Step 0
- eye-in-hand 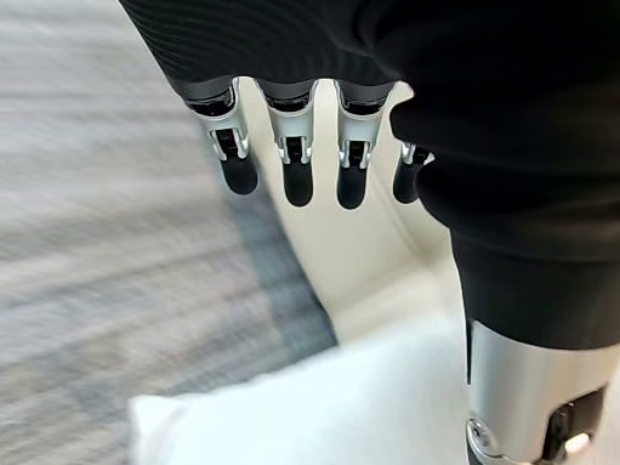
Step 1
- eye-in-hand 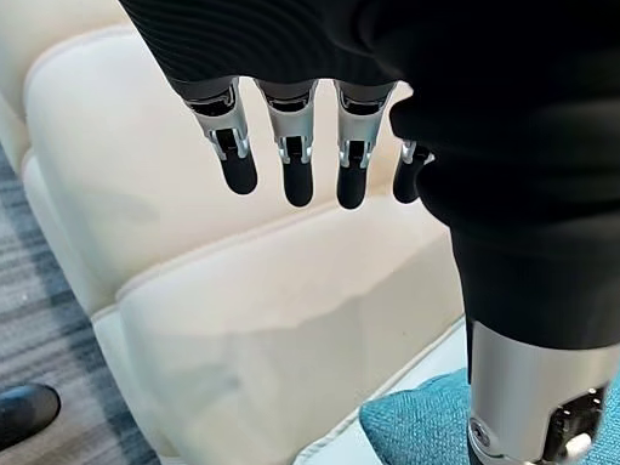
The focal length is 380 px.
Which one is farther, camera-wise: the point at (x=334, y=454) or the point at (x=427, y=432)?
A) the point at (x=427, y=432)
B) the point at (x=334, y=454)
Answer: B)
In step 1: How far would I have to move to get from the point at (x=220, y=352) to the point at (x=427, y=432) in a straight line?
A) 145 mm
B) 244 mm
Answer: A)
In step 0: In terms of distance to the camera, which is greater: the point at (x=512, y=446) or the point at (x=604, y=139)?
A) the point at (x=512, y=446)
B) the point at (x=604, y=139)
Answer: A)
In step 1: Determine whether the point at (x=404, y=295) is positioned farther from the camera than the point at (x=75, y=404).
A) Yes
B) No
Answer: B)
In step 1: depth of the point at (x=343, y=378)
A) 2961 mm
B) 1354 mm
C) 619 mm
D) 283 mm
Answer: D)
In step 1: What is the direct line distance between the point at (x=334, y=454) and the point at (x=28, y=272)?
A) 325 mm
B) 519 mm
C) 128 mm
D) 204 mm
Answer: B)
